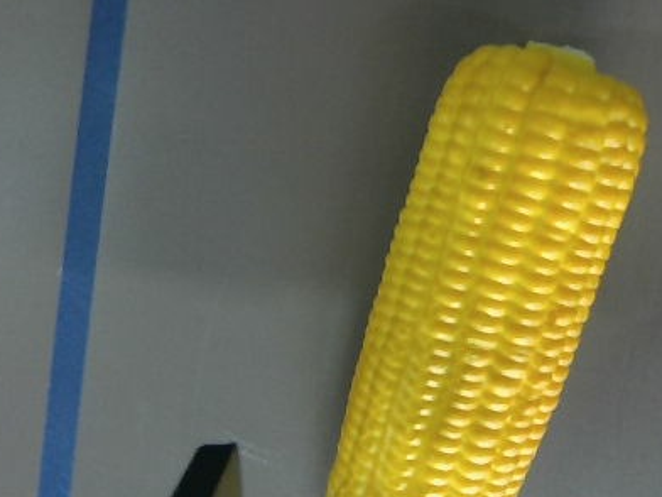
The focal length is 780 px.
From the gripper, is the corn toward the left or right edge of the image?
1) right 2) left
1
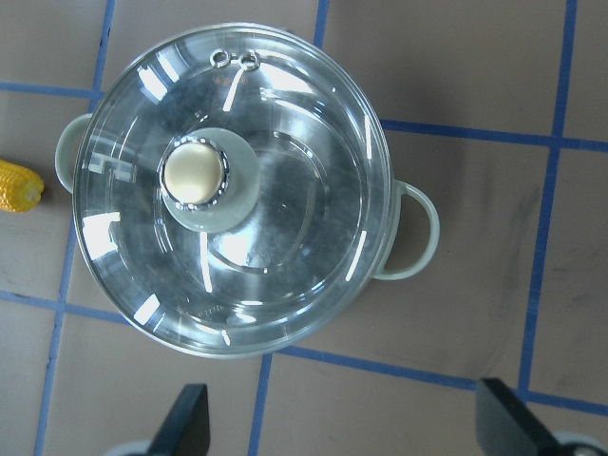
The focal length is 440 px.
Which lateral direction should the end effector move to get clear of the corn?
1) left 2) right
2
